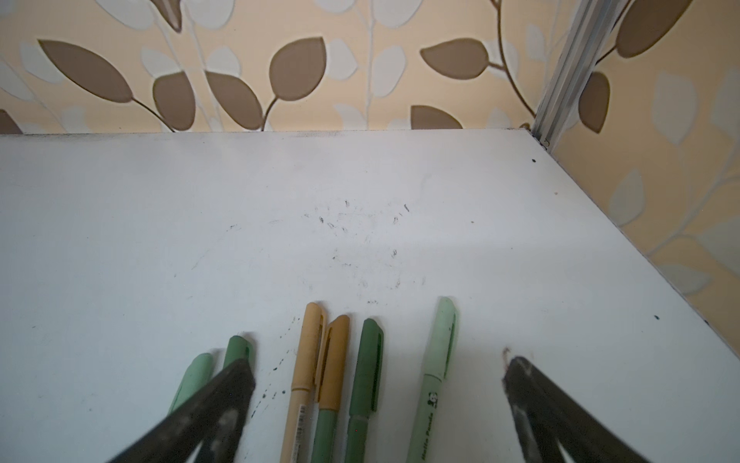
Operator: How far are the tips of the gripper jaws from the pale mint pen at (438, 354)?
Robot: 0.099 m
Operator: In the gripper frame, how far must I translate up or down so I'm aligned with the dark green pen at (363, 404)?
Robot: Down 0.075 m
Operator: how far ahead along the gripper direction is the dark green pen at (363, 404)
Robot: 0.033 m
